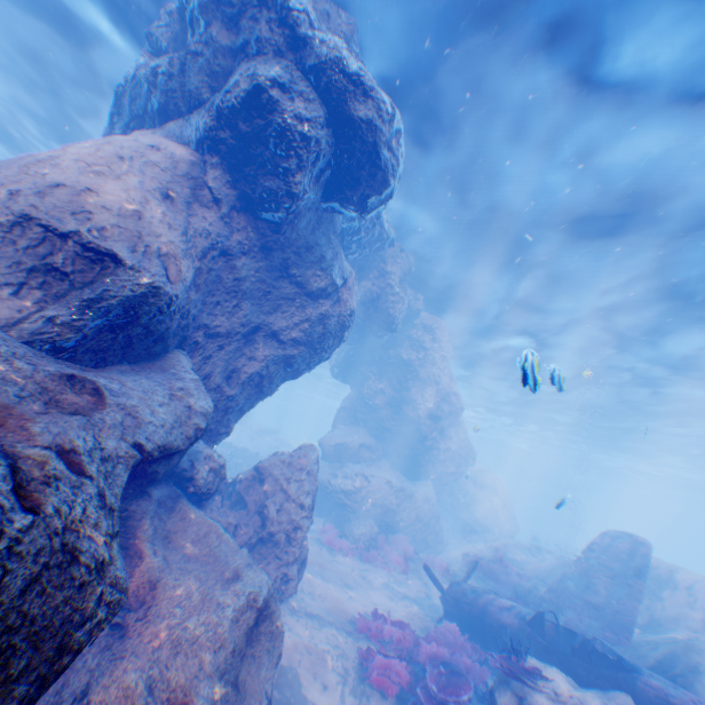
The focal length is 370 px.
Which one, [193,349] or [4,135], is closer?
[193,349]

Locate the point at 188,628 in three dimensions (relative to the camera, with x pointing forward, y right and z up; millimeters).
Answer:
(4826, -2187, -3676)

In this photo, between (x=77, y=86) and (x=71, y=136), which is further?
(x=71, y=136)

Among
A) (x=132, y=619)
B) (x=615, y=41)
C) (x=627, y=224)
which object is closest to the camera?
(x=132, y=619)

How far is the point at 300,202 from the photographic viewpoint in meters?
7.64

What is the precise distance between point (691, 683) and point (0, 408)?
12.1 m

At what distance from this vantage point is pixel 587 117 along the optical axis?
9032mm

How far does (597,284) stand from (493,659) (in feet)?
44.5

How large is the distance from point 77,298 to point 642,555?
17138mm

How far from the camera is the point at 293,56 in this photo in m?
6.63

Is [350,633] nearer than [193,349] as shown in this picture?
No

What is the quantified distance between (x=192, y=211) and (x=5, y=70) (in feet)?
44.8

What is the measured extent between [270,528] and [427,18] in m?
12.3

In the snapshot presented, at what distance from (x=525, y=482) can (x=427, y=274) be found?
45365mm

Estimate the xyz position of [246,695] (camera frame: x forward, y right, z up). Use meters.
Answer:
(5.32, -1.55, -5.02)

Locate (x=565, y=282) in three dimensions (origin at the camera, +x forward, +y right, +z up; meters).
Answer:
(15.21, 8.79, 2.90)

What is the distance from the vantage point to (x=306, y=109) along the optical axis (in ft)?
22.0

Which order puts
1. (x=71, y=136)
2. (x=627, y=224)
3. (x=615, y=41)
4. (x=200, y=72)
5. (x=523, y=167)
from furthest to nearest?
1. (x=71, y=136)
2. (x=627, y=224)
3. (x=523, y=167)
4. (x=615, y=41)
5. (x=200, y=72)

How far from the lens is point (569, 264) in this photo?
1418 centimetres

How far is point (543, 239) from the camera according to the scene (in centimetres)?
1332

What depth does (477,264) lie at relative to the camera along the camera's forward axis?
15813 mm

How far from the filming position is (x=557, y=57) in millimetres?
8066

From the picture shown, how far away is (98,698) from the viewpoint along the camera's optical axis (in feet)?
12.1
